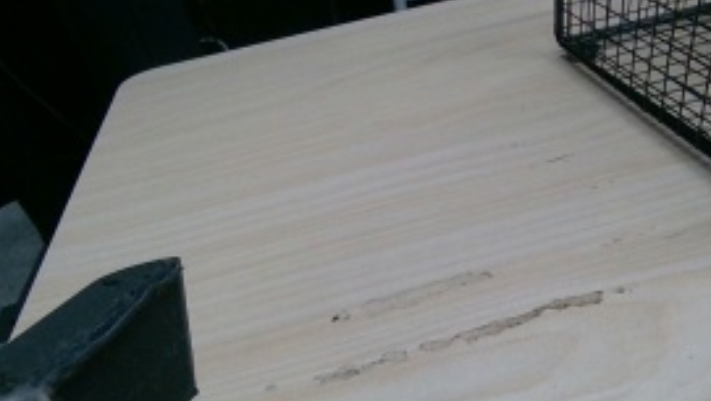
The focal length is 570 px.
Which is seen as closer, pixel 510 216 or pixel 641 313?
pixel 641 313

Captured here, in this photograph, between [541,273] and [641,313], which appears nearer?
[641,313]

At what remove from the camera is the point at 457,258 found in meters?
0.21

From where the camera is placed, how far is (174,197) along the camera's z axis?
297 mm

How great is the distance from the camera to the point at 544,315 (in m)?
0.18

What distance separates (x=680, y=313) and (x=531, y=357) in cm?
4.9

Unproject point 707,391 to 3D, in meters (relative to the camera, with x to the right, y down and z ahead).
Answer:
(0.095, 0.052, 0.142)

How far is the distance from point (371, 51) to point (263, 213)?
0.19m

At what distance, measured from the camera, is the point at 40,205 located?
4.816 feet

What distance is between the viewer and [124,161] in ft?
1.14

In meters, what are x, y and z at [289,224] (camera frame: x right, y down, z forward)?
(-0.028, 0.011, 0.254)

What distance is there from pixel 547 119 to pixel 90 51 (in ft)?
4.63

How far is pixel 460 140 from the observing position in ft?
0.93

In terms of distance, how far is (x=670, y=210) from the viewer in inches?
8.09

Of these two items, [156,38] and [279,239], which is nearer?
[279,239]

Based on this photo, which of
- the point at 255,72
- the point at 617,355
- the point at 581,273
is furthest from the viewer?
the point at 255,72

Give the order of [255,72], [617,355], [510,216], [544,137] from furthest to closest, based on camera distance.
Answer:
1. [255,72]
2. [544,137]
3. [510,216]
4. [617,355]

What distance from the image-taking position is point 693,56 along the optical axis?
0.27 meters

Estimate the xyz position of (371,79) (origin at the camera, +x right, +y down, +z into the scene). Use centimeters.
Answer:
(1.1, -7.6, 36.6)

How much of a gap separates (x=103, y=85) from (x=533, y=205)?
1476 mm

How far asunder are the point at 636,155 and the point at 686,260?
2.73 inches

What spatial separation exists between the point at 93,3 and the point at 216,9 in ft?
2.09

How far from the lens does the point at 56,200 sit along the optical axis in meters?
1.46
